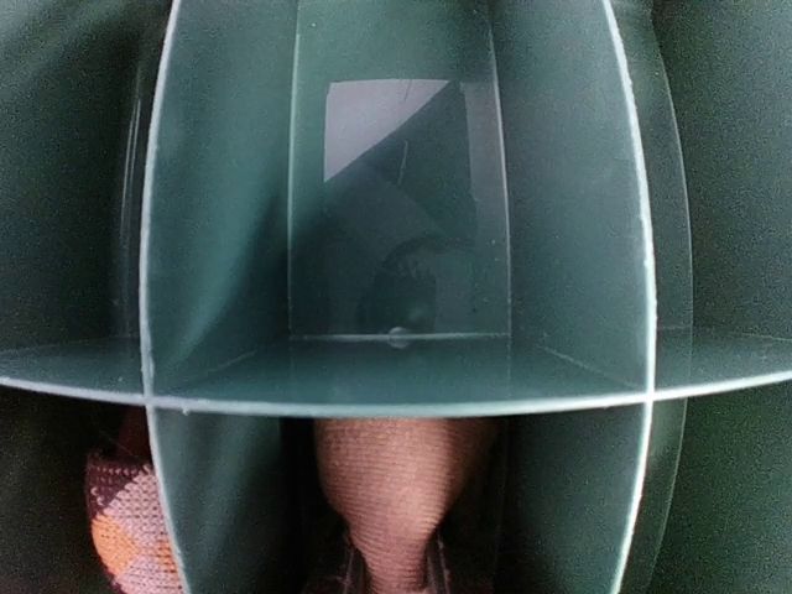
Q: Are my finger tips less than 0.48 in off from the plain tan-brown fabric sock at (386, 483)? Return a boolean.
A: false
